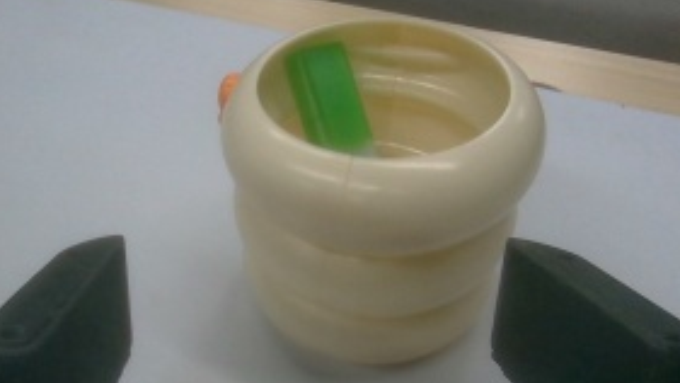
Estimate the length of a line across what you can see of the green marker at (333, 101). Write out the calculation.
Real size ≈ 2.3 cm
Endpoints: (301, 112), (359, 94)
Apparent size = √((359 - 301)² + (112 - 94)²) = 61 px
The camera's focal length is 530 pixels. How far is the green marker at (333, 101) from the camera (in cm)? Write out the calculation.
Distance from the camera = focal length × real size / apparent size = 530 × 2.3 / 61 = 20.0 cm
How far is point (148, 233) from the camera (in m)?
0.263
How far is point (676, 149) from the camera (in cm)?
27.7
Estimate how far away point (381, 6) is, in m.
1.760
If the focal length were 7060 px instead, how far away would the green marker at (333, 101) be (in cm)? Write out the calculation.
Distance from the camera = focal length × real size / apparent size = 7060 × 2.3 / 61 = 266.2 cm
